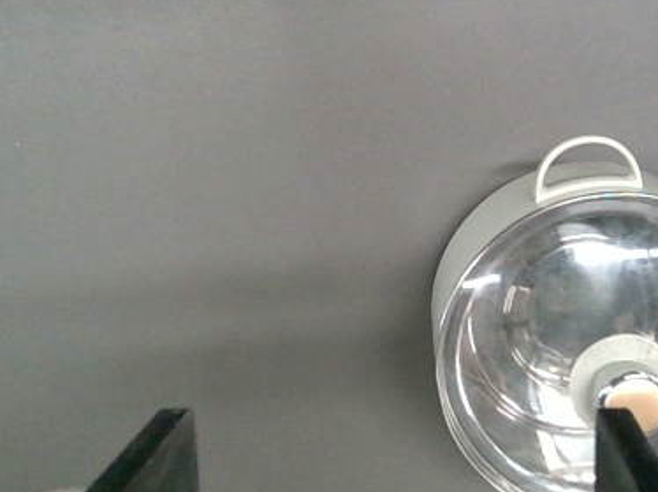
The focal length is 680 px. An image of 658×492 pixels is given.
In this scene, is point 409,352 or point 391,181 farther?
point 409,352

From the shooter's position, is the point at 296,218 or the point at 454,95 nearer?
the point at 454,95

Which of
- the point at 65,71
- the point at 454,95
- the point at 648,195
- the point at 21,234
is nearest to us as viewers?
the point at 648,195

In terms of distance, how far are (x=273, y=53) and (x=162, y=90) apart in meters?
0.098

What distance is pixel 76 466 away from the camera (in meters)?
0.681

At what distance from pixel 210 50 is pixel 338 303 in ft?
0.780

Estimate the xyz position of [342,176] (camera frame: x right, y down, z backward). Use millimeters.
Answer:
(12, -59, -573)

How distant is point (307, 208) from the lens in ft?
1.917

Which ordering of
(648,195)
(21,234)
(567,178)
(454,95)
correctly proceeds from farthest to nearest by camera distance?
(21,234) > (454,95) > (567,178) > (648,195)

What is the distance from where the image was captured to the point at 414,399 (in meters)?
0.615

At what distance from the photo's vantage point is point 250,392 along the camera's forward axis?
63.6cm

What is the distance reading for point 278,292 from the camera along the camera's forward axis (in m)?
0.608

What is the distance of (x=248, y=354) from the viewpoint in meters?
0.627

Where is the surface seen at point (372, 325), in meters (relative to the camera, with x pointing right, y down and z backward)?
(0.039, 0.069, -0.603)

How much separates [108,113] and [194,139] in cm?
7.5

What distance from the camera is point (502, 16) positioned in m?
0.519

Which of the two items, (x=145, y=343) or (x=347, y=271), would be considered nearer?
(x=347, y=271)

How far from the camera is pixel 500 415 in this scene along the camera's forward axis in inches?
19.22

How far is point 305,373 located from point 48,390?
0.770 feet

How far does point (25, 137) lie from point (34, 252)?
9.9 centimetres

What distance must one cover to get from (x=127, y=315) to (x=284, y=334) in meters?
0.139

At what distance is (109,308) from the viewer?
0.635 m

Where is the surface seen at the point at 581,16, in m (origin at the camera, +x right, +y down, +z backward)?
(0.200, -0.183, -0.510)
